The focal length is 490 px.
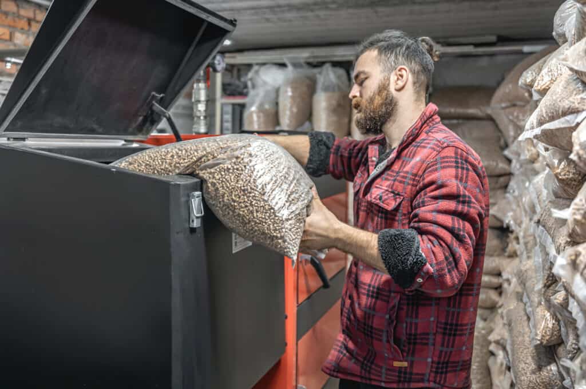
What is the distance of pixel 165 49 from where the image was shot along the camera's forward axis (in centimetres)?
139

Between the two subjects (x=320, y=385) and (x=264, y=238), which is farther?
(x=320, y=385)

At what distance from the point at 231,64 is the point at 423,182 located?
306 cm

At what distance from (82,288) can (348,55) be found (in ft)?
8.98

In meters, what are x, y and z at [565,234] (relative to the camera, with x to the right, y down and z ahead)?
(0.64, 0.09, 1.15)

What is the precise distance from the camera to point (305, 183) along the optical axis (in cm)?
102

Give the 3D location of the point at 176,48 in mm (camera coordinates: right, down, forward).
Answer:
(-334, -420, 1418)

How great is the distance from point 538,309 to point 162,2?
1325 millimetres

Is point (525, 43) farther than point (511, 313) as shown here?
Yes

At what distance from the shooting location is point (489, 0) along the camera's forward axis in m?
2.32

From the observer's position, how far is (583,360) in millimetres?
1022

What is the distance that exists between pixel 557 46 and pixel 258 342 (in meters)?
2.21

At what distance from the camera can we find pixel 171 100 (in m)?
1.54

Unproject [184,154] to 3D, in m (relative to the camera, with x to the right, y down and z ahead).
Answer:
(-0.20, -0.07, 0.92)

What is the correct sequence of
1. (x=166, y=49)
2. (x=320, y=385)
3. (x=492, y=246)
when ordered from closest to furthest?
(x=166, y=49)
(x=320, y=385)
(x=492, y=246)

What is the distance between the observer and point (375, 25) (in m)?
2.88

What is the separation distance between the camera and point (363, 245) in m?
1.05

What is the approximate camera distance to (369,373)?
4.25 ft

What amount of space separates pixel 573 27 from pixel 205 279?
0.98 meters

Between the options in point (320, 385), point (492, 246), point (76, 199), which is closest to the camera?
point (76, 199)

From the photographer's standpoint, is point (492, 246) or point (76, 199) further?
point (492, 246)

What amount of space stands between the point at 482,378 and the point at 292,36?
232 cm

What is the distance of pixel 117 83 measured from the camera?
4.35 ft
